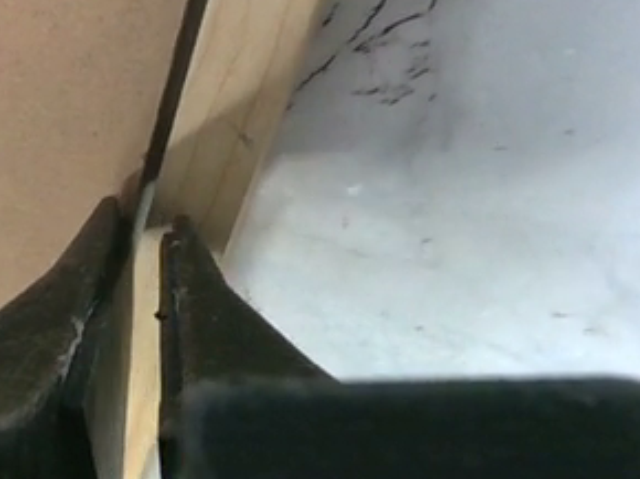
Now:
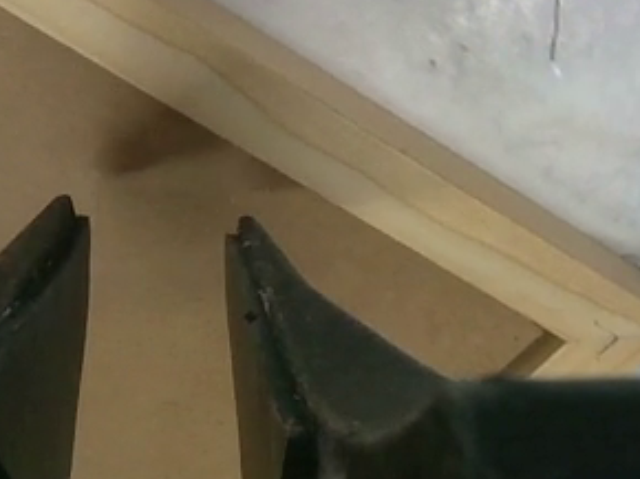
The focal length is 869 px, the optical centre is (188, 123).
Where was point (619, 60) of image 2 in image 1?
out of view
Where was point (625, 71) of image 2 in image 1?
out of view
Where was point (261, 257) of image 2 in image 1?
on the gripper
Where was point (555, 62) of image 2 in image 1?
out of view
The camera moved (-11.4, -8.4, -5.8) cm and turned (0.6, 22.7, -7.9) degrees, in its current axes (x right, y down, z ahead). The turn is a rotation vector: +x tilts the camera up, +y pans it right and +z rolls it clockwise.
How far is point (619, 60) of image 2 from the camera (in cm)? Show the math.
In image 1: out of view, so can't triangulate
Depth ≈ 15.4 cm
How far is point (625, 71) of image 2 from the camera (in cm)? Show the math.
In image 1: out of view, so can't triangulate
Depth ≈ 15.5 cm
